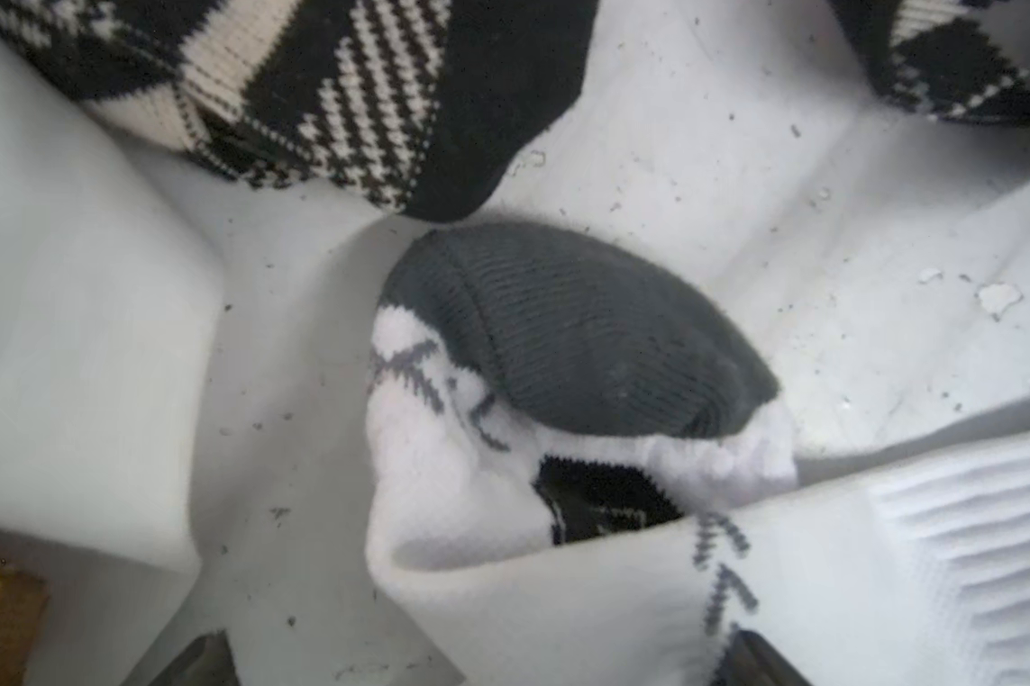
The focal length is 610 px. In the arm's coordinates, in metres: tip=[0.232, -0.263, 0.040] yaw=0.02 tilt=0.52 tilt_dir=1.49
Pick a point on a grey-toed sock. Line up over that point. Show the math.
Grey-toed sock: pixel (582, 335)
Going straight down, the gripper lands at: (447, 594)
Error right in the image ~ 0.022 m
Error up in the image ~ 0.048 m
Image right, in the arm's axes = (cos(yaw), sin(yaw)) = (cos(0.02), sin(0.02)) = (1.000, 0.020)
Image up, in the arm's axes = (-sin(yaw), cos(yaw)) = (-0.020, 1.000)
Move = error right * image right + error up * image up = 0.022 * (1.000, 0.020) + 0.048 * (-0.020, 1.000) = (0.021, 0.048) m
Target = tip + move = (0.232, -0.263) + (0.021, 0.048) = (0.253, -0.215) m
Length of the move = sqrt(0.021**2 + 0.048**2) = 0.052 m
Already lined up (within 0.02 m)? 0.052 >= 0.02, so no
